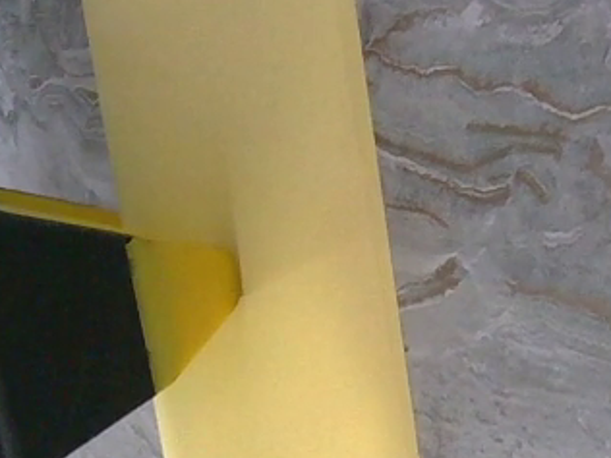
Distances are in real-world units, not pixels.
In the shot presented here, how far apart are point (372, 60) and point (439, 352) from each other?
65mm

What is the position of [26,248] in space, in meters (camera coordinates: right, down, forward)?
(-0.055, 0.004, 0.155)

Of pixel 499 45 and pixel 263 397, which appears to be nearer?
pixel 499 45

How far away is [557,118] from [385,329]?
0.07m

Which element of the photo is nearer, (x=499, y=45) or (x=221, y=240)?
(x=499, y=45)

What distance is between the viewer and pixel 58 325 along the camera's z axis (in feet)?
0.52

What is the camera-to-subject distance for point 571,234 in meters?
0.13

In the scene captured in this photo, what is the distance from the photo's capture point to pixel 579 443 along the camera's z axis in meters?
0.14

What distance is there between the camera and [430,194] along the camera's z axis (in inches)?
6.25

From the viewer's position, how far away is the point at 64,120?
306mm

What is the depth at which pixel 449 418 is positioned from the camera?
0.534 feet

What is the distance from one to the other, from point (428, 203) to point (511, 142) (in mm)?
25

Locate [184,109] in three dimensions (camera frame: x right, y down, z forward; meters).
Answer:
(-0.034, -0.033, 0.220)

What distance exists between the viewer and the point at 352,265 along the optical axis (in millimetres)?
179

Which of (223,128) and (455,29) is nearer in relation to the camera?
(455,29)

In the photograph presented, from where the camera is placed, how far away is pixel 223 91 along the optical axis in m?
0.21

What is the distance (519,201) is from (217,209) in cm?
9.6

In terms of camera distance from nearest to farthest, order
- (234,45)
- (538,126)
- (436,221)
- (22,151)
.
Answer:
(538,126)
(436,221)
(234,45)
(22,151)

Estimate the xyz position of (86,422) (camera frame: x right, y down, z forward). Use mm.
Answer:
(-46, 41, 161)

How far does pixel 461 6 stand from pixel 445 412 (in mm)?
85

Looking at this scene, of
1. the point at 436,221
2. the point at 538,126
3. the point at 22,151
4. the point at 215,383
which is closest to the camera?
the point at 538,126

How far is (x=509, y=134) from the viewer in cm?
14.1
